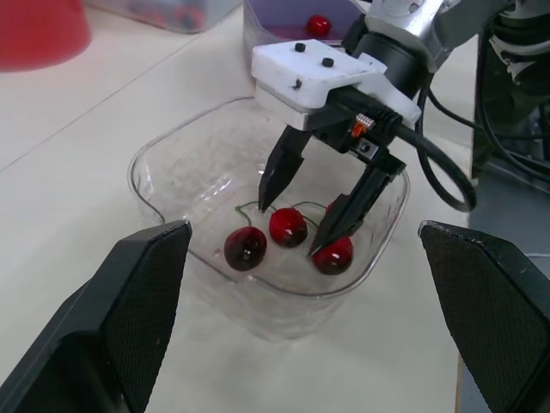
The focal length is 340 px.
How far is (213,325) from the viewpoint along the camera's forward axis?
0.727ft

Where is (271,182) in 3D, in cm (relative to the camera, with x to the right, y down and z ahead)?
(-0.3, -1.9, 26.2)

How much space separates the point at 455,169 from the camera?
0.168 m

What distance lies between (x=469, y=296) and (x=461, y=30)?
0.176 metres

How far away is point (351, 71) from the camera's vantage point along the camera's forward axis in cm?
15.2

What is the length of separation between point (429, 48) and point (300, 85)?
0.097 meters

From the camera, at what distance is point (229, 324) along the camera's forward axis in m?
0.223

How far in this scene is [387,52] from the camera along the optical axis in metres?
0.197

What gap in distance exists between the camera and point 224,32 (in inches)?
19.59

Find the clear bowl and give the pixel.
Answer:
[137,177]

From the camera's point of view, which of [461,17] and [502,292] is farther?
[461,17]

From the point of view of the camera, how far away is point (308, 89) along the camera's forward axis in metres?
0.143

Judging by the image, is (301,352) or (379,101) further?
(301,352)

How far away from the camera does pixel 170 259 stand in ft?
0.273

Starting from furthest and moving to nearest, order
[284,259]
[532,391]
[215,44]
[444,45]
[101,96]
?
[215,44] > [101,96] > [284,259] > [444,45] > [532,391]

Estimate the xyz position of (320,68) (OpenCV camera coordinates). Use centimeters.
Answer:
(2.0, -6.1, 14.9)
